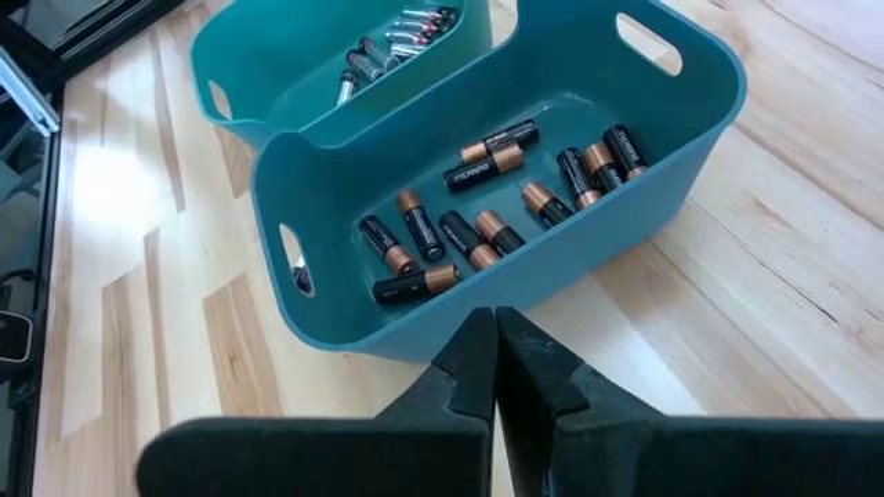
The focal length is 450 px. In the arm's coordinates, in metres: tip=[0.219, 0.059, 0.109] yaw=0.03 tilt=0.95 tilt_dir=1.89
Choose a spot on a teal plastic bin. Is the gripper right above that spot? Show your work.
Teal plastic bin: at (567, 78)
Spot straight below the gripper: (563, 416)
Error right in the image ≈ 0.030 m
Error up in the image ≈ 0.190 m
Image right, in the arm's axes = (cos(yaw), sin(yaw)) = (cos(0.03), sin(0.03)) = (1.000, 0.030)
Image up, in the arm's axes = (-sin(yaw), cos(yaw)) = (-0.030, 1.000)
Move = error right × image right + error up × image up = 0.030 × (1.000, 0.030) + 0.190 × (-0.030, 1.000) = (0.024, 0.191) m
Target = tip + move = (0.219, 0.059) + (0.024, 0.191) = (0.243, 0.250) m
Distance to move = √(0.024² + 0.191²) = 0.193 m
Lined up (within 0.02 m)? 0.193 ≥ 0.02, so no
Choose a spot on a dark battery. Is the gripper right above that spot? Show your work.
Dark battery: at (419, 222)
Spot straight below the gripper: (563, 416)
Error right in the image ≈ -0.067 m
Error up in the image ≈ 0.109 m
Image right, in the arm's axes = (cos(yaw), sin(yaw)) = (cos(0.03), sin(0.03)) = (1.000, 0.030)
Image up, in the arm's axes = (-sin(yaw), cos(yaw)) = (-0.030, 1.000)
Move = error right × image right + error up × image up = -0.067 × (1.000, 0.030) + 0.109 × (-0.030, 1.000) = (-0.070, 0.107) m
Target = tip + move = (0.219, 0.059) + (-0.070, 0.107) = (0.149, 0.166) m
Distance to move = √((-0.070)² + 0.107²) = 0.128 m
Lined up (within 0.02 m)? 0.128 ≥ 0.02, so no
